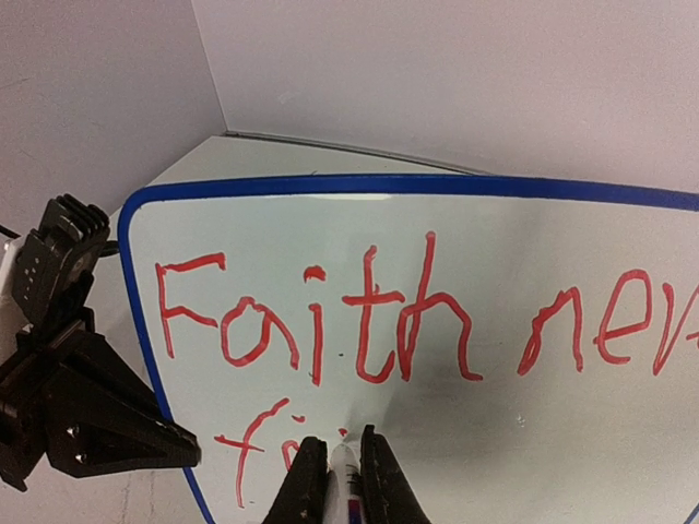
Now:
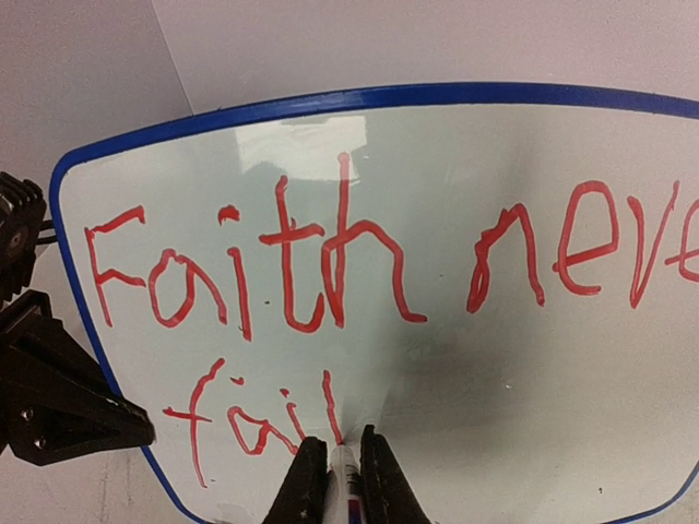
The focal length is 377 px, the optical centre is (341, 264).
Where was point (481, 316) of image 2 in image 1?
[528, 378]
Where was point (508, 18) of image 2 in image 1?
[550, 63]
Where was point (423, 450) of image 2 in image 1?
[459, 487]
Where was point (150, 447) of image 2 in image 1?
[193, 468]
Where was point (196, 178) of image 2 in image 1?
[284, 235]
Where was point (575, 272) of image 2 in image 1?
[611, 345]
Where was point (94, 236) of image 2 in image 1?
[166, 273]
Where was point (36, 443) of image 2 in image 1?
[77, 457]
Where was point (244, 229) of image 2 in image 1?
[328, 289]
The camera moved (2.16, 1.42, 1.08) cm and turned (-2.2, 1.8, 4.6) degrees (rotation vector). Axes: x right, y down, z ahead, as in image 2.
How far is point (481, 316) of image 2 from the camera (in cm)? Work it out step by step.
Same point in image 1: (528, 378)
Lens distortion: too large to triangulate
Estimated depth ≈ 10.8 cm
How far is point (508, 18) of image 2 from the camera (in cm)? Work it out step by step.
Same point in image 1: (550, 63)
Lens distortion: too large to triangulate
Estimated depth ≈ 32.1 cm
